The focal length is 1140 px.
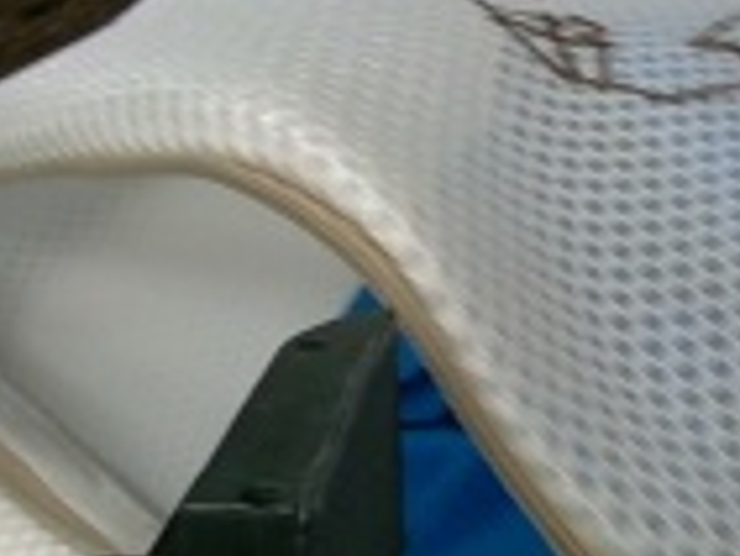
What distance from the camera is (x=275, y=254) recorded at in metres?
0.231

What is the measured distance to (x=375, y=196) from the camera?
13.6cm

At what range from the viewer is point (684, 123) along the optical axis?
0.168 m

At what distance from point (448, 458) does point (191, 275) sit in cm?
7.6

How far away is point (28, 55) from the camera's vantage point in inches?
12.37

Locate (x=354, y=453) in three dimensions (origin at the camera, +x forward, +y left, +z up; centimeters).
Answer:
(8.6, 0.1, -1.3)

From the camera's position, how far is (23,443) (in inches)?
8.35

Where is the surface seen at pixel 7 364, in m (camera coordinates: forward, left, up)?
(0.227, 0.067, -0.017)

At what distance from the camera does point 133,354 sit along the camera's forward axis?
22.4cm

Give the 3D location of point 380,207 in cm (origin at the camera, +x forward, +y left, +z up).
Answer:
(13.5, -0.2, 0.8)

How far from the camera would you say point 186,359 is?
22.3cm

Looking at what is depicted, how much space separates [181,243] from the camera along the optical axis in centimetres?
23.4

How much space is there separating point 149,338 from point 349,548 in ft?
0.486

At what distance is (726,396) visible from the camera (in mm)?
125

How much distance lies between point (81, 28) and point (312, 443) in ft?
0.863
